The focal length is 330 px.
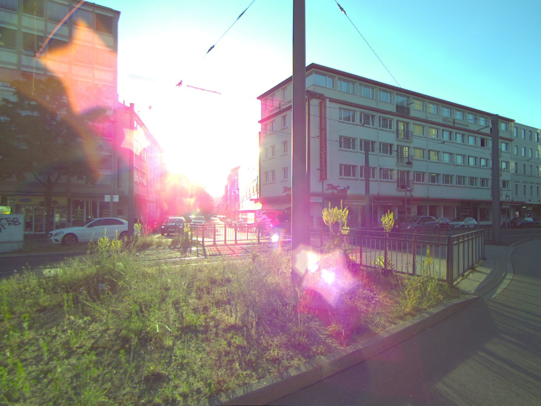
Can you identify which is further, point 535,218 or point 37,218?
point 535,218

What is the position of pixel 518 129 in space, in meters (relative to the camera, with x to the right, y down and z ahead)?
(40.26, -11.53, 56.48)

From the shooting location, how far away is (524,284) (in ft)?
21.6

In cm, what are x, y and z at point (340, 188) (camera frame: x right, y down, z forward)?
(674, -134, 3252)

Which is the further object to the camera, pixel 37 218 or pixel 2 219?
pixel 37 218

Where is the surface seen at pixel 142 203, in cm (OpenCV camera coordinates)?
(-1652, 5, 4212)

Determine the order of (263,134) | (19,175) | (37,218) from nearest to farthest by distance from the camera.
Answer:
(19,175)
(37,218)
(263,134)

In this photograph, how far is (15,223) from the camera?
12848mm

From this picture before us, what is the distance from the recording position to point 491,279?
7014mm

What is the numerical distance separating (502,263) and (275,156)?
3045 centimetres

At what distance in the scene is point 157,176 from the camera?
53995 mm

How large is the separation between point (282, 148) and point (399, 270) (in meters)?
31.3

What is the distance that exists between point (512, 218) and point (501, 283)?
161 feet

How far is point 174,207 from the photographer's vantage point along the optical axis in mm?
76499

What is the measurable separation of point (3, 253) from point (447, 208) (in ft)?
159

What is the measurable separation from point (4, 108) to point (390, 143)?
36.5m

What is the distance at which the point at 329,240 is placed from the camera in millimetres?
8931

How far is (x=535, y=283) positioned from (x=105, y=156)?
26.6 m

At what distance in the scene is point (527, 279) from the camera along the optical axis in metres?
7.22

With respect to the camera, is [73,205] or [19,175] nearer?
[19,175]

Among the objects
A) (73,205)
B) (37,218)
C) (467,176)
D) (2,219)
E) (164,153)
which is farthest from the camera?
(164,153)

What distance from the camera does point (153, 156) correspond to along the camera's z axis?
164 feet

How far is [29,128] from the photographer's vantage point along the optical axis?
21.0 m
